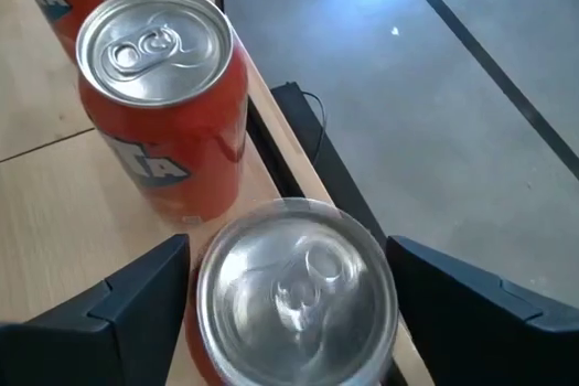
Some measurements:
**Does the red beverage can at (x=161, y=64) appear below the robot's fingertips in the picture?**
no

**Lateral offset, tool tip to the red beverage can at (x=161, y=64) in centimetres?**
4.6 cm left

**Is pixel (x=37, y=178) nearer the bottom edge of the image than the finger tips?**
no

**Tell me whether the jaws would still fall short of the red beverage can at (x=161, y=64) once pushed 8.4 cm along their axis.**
no

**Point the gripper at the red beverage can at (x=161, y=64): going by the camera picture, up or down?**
up

